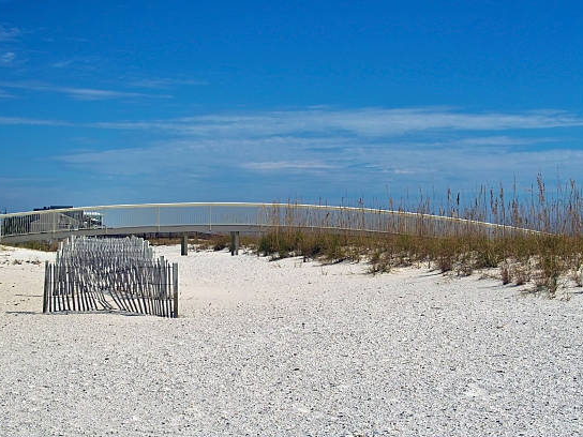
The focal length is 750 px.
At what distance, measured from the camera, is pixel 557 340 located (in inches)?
240

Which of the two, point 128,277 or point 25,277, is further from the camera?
point 25,277

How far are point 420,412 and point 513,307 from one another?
382cm

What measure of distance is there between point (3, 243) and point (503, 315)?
52.9 feet

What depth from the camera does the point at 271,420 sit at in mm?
4182

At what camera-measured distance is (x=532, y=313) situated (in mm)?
7359

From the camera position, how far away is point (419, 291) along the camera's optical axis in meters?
9.73

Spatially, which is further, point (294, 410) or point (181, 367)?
point (181, 367)

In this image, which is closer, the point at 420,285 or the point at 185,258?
the point at 420,285

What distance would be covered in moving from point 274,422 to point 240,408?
0.35 metres

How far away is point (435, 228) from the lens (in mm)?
14044

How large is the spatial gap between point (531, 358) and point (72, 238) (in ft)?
31.9

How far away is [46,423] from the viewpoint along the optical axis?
414 centimetres

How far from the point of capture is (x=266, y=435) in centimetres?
393

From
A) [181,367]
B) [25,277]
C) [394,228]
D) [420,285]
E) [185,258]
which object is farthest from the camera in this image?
[185,258]

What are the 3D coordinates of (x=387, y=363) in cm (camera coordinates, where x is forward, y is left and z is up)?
(552, -70, -107)

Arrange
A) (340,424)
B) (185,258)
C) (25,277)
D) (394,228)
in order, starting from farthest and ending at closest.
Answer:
(185,258) > (394,228) > (25,277) > (340,424)

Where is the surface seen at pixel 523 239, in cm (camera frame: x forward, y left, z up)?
(1109, -342, -31)

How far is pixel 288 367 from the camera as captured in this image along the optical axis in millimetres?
5457

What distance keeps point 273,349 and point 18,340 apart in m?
2.45

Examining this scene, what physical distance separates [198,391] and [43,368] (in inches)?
56.6

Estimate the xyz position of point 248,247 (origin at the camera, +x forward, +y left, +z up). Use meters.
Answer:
(20.56, 1.19, -0.81)

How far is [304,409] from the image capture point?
4380 millimetres
